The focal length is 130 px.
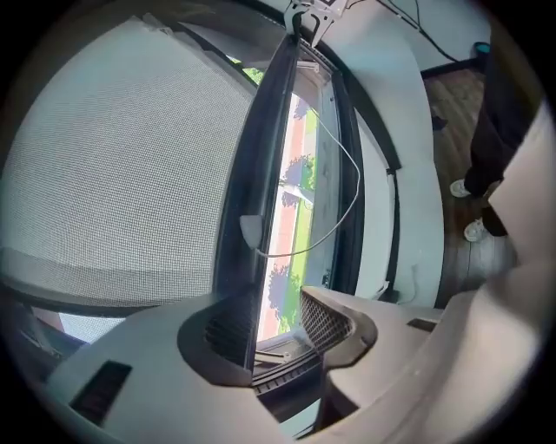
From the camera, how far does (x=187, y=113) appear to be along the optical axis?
0.824ft

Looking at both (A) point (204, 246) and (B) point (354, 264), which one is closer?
(B) point (354, 264)

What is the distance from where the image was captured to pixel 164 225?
0.25m

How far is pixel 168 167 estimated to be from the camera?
24.6cm

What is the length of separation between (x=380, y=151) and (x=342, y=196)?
77.6 cm

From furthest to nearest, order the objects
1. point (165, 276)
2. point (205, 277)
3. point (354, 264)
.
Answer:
1. point (205, 277)
2. point (165, 276)
3. point (354, 264)

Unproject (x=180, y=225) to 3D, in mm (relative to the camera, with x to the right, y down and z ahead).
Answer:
(-242, 9, 279)

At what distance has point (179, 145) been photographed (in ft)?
0.84

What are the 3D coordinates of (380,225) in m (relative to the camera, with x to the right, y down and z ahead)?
(0.564, 0.026, 0.619)

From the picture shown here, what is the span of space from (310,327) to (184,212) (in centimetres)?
34.5

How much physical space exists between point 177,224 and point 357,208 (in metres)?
0.39

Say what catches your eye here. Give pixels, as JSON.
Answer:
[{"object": "thin white cord", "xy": [359, 178]}, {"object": "bar", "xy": [260, 156]}]

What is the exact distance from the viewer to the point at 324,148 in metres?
0.33

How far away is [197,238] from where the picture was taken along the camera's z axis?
0.32 m

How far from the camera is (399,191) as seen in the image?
73.8cm

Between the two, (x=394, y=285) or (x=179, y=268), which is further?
(x=394, y=285)

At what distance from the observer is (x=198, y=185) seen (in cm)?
31.0

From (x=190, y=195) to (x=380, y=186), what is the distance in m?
0.90
